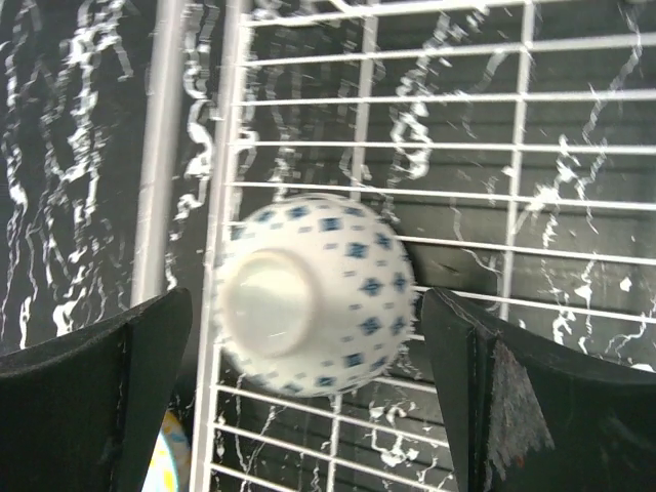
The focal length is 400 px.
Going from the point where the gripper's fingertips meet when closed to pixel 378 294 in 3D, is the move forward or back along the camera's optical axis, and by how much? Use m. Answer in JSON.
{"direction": "forward", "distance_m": 0.041}

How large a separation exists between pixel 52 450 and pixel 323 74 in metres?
0.277

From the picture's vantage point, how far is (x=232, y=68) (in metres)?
0.316

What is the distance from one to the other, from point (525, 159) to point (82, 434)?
252 millimetres

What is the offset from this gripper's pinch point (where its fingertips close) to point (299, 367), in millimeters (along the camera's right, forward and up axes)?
(-6, 41, -39)

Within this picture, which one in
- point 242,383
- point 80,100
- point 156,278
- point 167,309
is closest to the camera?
point 167,309

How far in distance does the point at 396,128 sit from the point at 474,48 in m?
0.069

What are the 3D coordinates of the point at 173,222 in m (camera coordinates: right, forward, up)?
(-0.128, 0.332, 0.022)

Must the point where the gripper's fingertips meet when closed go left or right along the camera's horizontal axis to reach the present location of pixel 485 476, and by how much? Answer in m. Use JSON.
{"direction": "right", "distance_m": 0.046}

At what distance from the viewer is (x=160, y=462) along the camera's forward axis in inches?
12.35

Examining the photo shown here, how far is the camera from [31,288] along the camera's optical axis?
387 mm

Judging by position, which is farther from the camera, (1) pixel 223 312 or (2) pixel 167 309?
(1) pixel 223 312

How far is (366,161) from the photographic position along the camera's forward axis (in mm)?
277

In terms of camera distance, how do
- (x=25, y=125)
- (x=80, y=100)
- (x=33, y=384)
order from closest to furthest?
(x=33, y=384), (x=80, y=100), (x=25, y=125)

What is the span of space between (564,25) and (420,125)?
100mm

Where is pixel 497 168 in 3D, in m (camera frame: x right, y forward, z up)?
(0.104, 0.248, 0.050)

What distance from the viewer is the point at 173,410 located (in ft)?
1.066

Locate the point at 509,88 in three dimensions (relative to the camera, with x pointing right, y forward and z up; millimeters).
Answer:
(112, 247, 100)

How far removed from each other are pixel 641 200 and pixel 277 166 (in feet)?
0.752

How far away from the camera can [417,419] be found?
26.0cm

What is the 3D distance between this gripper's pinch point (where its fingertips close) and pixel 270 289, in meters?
0.040

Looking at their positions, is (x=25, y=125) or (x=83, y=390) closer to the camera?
(x=83, y=390)

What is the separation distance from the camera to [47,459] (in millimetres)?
70

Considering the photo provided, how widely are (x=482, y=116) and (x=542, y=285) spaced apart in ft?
0.362

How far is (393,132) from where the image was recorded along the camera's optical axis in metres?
0.271

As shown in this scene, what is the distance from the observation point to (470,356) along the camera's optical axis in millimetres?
103

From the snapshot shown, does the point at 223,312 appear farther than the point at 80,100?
No
